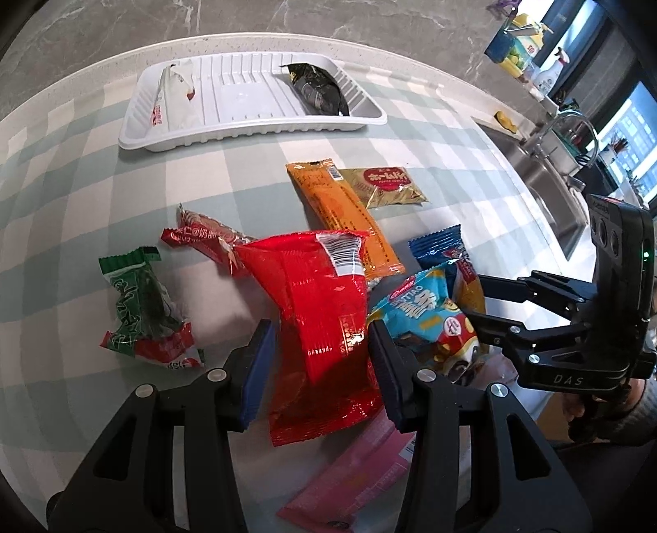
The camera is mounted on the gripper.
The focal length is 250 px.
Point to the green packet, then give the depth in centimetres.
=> (140, 304), 10.9 cm
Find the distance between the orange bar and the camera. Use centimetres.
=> 17.8 cm
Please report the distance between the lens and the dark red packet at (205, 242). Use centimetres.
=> 14.1 cm
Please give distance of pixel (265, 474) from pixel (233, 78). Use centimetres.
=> 41.9 cm
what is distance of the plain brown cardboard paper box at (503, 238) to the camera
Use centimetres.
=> Not in frame
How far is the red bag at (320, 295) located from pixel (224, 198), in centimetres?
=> 11.8 cm
